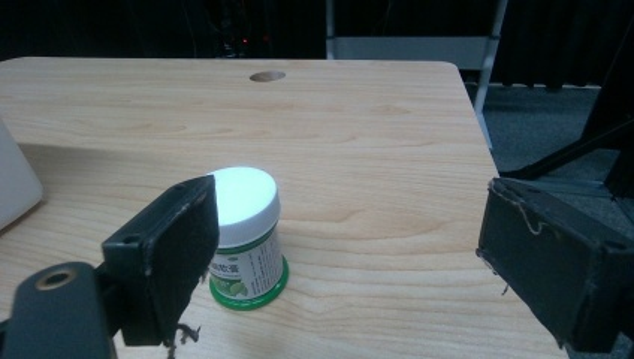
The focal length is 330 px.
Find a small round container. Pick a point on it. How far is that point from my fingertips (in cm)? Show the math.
Where the fingertips would meet: at (342, 198), depth ≈ 11.2 cm
Small round container: at (250, 265), depth ≈ 13.6 cm
Ahead = object depth - fingertip depth = 13.6 - 11.2 = 2.4 cm
Right of the fingertips ≈ -3.7 cm
Down from the fingertips ≈ 3.0 cm
Total distance = sqrt(ahead^2 + right^2 + down^2) = sqrt(2.4^2 + (-3.7)^2 + 3.0^2) = 5.3 cm
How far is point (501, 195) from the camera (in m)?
0.08
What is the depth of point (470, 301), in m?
0.15
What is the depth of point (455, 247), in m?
0.17
